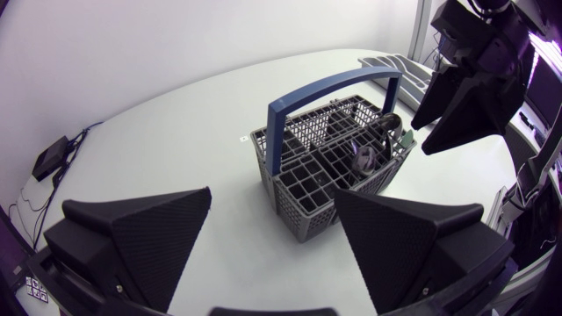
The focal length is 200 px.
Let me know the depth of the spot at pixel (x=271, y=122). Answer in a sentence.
Along the camera's viewing axis, the spot at pixel (x=271, y=122) is 19.1 cm out.
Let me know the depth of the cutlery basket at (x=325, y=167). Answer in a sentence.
Along the camera's viewing axis, the cutlery basket at (x=325, y=167) is 24.9 cm out.
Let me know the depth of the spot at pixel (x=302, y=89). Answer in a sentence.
Along the camera's viewing axis, the spot at pixel (x=302, y=89) is 18.7 cm out.
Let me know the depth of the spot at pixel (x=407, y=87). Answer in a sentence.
Along the camera's viewing axis, the spot at pixel (x=407, y=87) is 54.9 cm out.
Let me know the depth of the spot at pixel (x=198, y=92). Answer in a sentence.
Along the camera's viewing axis, the spot at pixel (x=198, y=92) is 61.8 cm out.
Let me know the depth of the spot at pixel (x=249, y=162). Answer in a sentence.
Along the camera's viewing axis, the spot at pixel (x=249, y=162) is 40.0 cm out.
